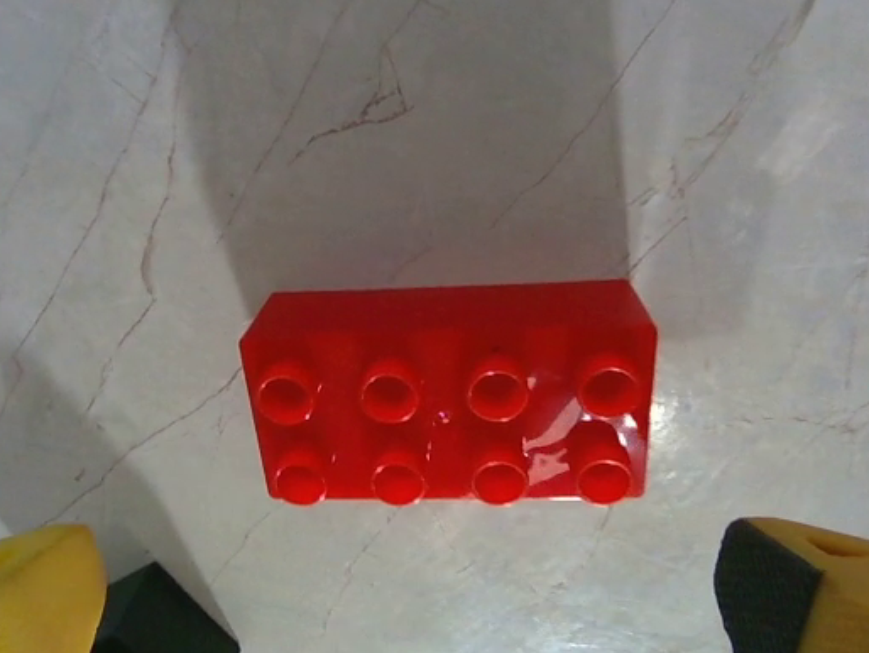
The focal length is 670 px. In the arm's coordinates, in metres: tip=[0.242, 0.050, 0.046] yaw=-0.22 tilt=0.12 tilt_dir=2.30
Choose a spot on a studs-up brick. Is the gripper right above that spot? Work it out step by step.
Studs-up brick: at (492, 393)
Going straight down, the gripper lands at: (418, 491)
Offset right in the image ≈ 0.011 m
Offset up in the image ≈ 0.018 m
Image right, in the arm's axes = (cos(yaw), sin(yaw)) = (cos(-0.22), sin(-0.22)) = (0.976, -0.218)
Image up, in the arm's axes = (-sin(yaw), cos(yaw)) = (0.218, 0.976)
Move = offset right × image right + offset up × image up = 0.011 × (0.976, -0.218) + 0.018 × (0.218, 0.976) = (0.015, 0.015) m
New position = tip + move = (0.242, 0.050) + (0.015, 0.015) = (0.257, 0.065) m
Length of the move = √(0.015² + 0.015²) = 0.021 m
Lined up (within 0.02 m)? 0.021 ≥ 0.02, so no
